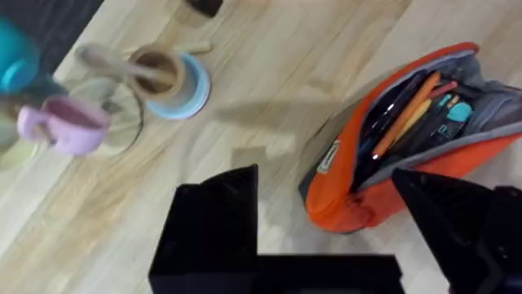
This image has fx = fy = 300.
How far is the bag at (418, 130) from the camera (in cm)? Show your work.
Real size ≈ 22.4 cm
Endpoints: (305, 204), (495, 81)
Apparent size = sqrt((495 - 305)^2 + (204 - 81)^2) = 226 px
Distance from the camera = focal length * real size / apparent size = 300 * 22.4 / 226 = 29.7 cm
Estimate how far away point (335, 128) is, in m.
0.346
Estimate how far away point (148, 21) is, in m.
0.370
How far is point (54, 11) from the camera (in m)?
1.234
